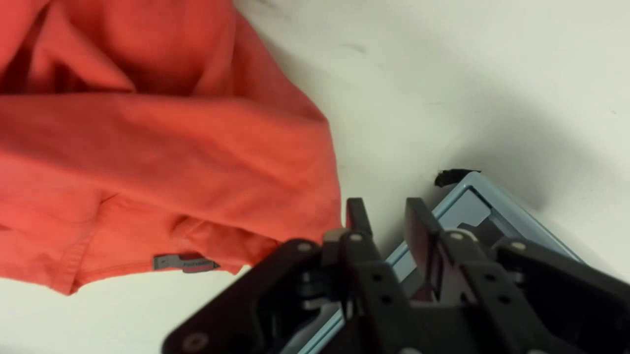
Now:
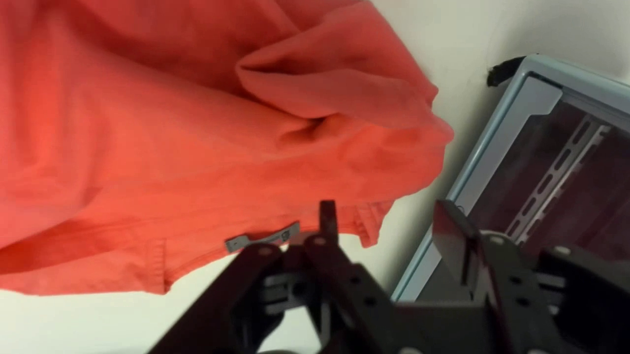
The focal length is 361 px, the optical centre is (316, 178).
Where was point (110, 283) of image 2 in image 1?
[12, 268]
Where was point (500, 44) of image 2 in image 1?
[453, 154]
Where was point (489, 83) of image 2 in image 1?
[436, 183]
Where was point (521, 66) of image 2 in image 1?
[465, 179]
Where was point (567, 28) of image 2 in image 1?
[507, 158]
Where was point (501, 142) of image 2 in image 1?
hidden
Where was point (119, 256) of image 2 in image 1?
[35, 243]
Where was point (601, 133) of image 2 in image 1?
hidden
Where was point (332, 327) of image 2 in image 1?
on the gripper
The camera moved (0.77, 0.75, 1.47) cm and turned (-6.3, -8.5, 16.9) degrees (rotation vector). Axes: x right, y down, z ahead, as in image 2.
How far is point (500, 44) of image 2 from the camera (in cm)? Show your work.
Same point in image 1: (453, 154)
Lens distortion: small
Corrected for the turn = (453, 154) rotated by (6.3, 8.5, -16.9) degrees = (501, 60)
Parallax in y = 60 - 44 = 16 px
Pixels from centre = 60 - 178 = -118 px
Depth = (focal length * move down - pixels from centre * move ahead) / parallax = (361 * 0.75 - (-118) * 1.47) / 16 = (270.75 - (-173.46)) / 16 = 444.21 / 16 = 27.8 cm
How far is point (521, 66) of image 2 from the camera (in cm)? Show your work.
Same point in image 1: (465, 179)
Lens distortion: small
Corrected for the turn = (465, 179) rotated by (6.3, 8.5, -16.9) degrees = (521, 82)
Parallax in y = 82 - 66 = 16 px
Pixels from centre = 82 - 178 = -96 px
Depth = (focal length * move down - pixels from centre * move ahead) / parallax = (361 * 0.75 - (-96) * 1.47) / 16 = (270.75 - (-141.12)) / 16 = 411.87 / 16 = 25.7 cm
